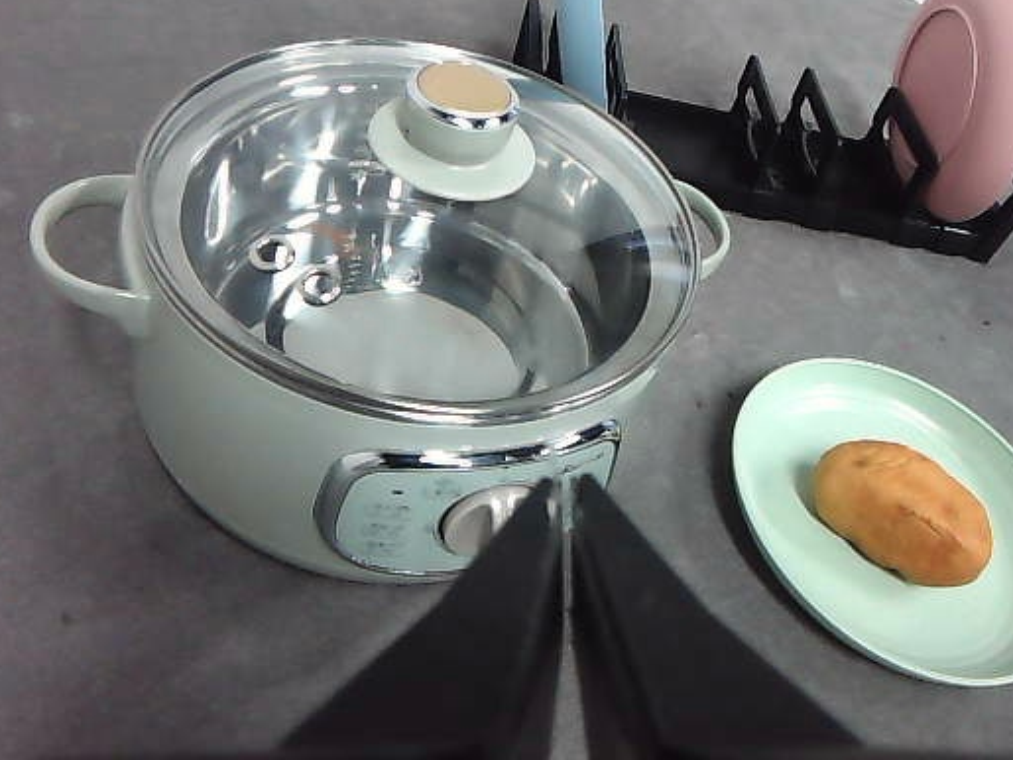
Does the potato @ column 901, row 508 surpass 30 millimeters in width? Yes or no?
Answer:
yes
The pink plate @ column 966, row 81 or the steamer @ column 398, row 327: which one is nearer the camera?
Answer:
Pretty sure it's the steamer.
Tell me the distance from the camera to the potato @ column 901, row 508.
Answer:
Maybe 463 millimeters.
